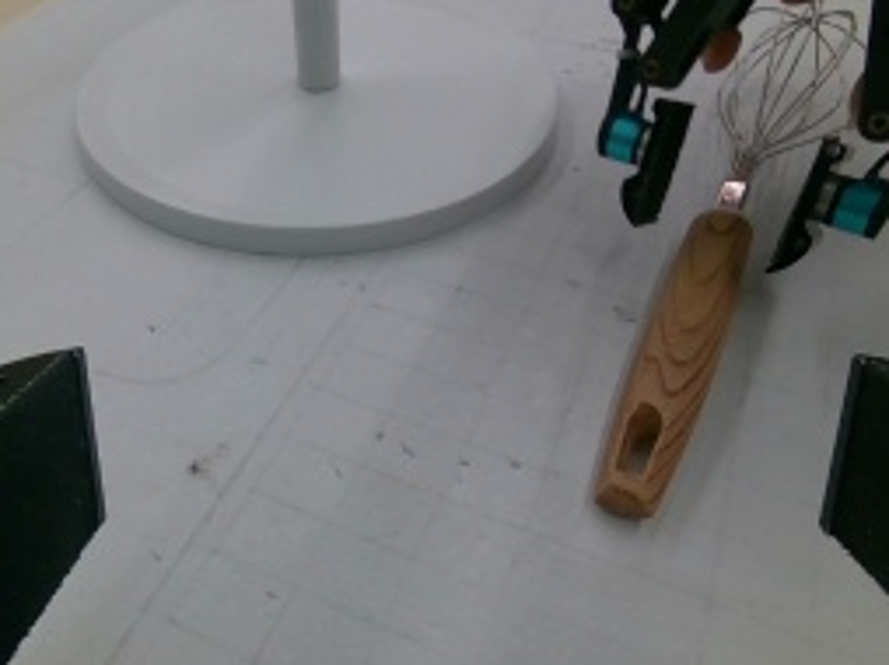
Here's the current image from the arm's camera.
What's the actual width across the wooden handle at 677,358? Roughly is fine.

2 cm

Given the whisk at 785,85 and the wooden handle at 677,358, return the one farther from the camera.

The whisk

